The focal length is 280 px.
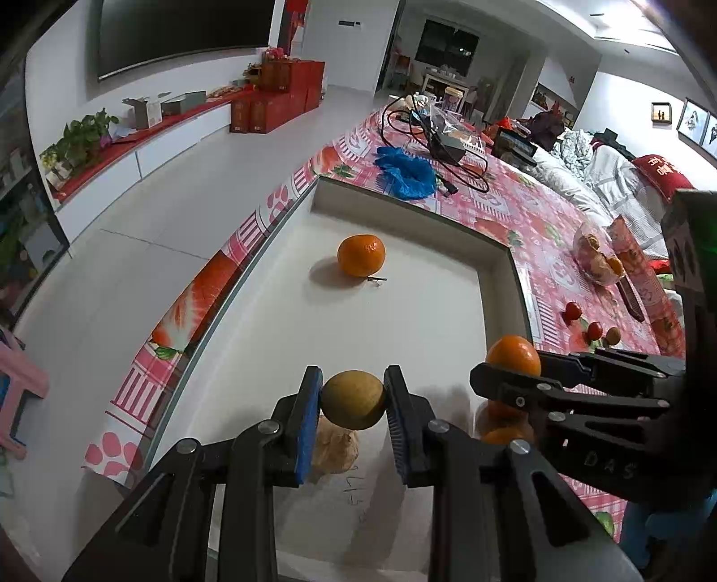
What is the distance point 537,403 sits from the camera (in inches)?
3.69

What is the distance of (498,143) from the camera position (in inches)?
32.23

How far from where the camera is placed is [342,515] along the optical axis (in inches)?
4.56

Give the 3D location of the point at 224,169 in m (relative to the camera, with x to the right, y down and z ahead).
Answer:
(-0.700, -0.752, 1.263)

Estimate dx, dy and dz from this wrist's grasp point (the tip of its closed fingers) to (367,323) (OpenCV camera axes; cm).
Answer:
(1.2, -2.3, 6.4)

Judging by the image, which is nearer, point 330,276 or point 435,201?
point 330,276

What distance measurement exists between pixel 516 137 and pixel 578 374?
3.704ft

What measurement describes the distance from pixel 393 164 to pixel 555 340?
1.035ft

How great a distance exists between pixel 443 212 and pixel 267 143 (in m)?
1.715

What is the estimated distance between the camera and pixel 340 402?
0.098 metres

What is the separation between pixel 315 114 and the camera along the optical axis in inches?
85.04

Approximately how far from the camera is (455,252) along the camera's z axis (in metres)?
0.264

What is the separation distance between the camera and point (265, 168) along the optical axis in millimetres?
1333

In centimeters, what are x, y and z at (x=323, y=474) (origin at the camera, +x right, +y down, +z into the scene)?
(-1.5, 9.1, 12.8)

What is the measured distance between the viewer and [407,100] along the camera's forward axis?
2.832ft

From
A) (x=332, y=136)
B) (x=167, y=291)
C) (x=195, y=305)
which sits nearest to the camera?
(x=195, y=305)

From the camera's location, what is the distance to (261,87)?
1.659 meters

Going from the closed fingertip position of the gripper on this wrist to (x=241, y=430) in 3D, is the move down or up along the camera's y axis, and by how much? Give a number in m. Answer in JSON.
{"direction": "down", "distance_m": 0.034}

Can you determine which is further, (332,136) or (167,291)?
(332,136)

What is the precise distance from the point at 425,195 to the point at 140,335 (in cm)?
84.1

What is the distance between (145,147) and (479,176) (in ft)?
5.057

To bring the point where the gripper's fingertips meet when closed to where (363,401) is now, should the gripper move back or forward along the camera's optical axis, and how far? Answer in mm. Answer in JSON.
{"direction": "back", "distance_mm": 33}

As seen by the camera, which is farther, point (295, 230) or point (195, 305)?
point (295, 230)

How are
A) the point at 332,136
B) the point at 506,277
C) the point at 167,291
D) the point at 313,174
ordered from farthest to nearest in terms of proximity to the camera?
the point at 332,136 > the point at 167,291 > the point at 313,174 > the point at 506,277

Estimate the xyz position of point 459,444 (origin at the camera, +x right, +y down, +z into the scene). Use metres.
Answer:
(0.029, 0.038, 0.064)

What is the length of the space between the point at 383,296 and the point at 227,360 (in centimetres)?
12.3

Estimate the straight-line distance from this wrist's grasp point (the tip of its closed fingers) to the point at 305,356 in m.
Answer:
0.049
